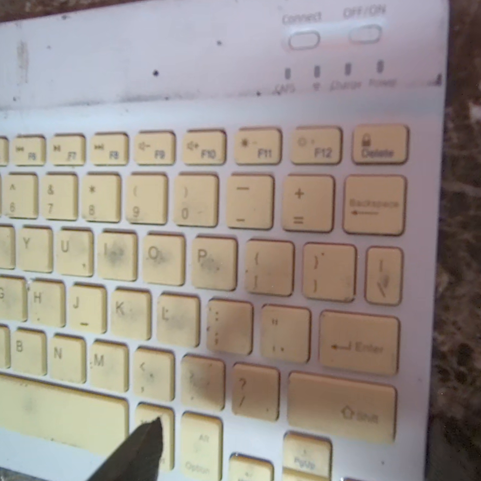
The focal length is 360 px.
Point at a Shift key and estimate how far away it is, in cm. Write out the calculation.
Location: (334, 406)
Endpoints: (288, 400), (395, 416)
Apparent size = √((395 - 288)² + (416 - 400)²) = 108 px
True size ≈ 2.9 cm
Depth = focal length × true size / apparent size = 360 × 2.9 / 108 = 9.7 cm
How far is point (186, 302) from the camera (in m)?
0.109
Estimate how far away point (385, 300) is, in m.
0.094
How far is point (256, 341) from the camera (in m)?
0.103
